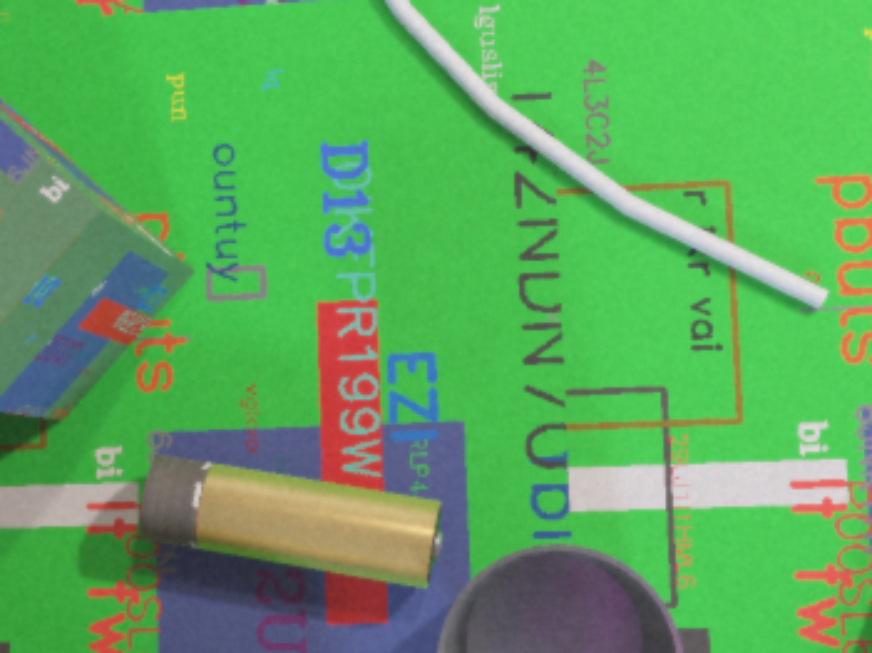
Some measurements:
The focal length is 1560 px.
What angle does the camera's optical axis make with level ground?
84 degrees

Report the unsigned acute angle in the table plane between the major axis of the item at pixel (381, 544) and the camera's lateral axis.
9 degrees

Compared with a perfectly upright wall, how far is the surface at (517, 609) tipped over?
90 degrees

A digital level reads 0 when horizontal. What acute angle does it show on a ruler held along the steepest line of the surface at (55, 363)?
90 degrees

